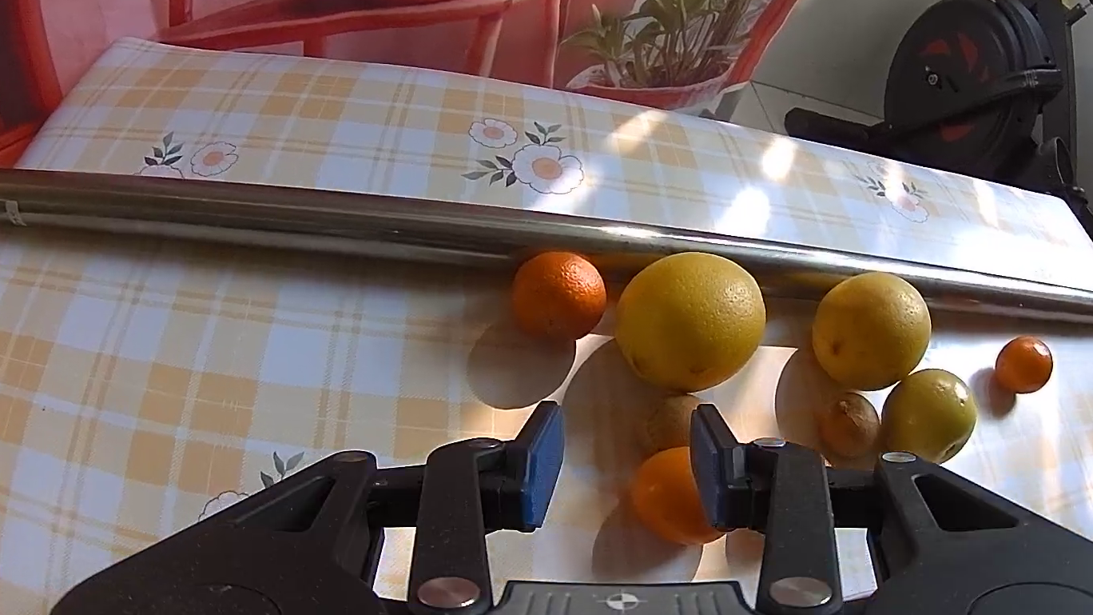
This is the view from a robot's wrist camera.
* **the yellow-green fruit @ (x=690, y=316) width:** 5.9 cm
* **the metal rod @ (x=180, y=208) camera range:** 20.2 cm
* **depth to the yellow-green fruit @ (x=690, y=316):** 21.6 cm
